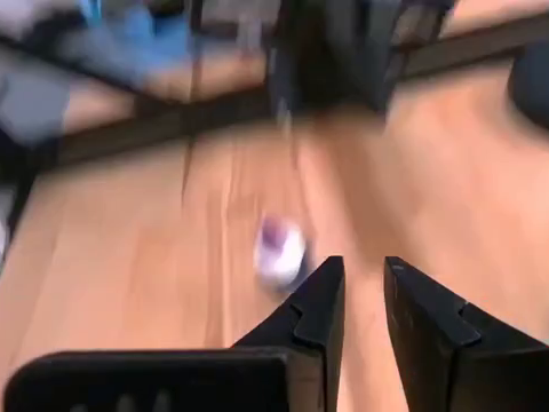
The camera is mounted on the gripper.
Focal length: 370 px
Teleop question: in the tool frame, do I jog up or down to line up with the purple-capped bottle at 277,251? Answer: Down.
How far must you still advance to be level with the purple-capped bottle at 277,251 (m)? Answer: Around 0.097 metres.
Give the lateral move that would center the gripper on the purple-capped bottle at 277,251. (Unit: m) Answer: Left: 0.041 metres.
